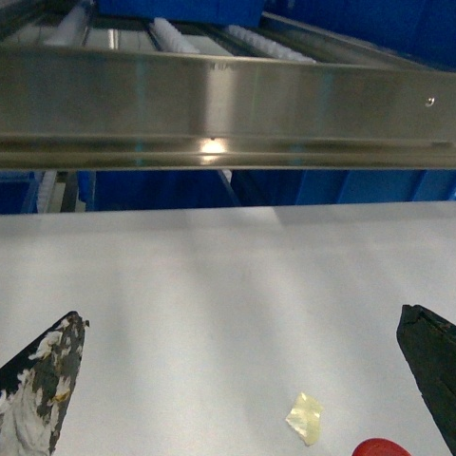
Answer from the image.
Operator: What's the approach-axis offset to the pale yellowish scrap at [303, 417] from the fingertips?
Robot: ~10.1 centimeters
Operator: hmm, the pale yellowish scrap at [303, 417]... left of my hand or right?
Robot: right
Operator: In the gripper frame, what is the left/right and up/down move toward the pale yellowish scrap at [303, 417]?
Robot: 6.0 centimeters right, then 18.6 centimeters down
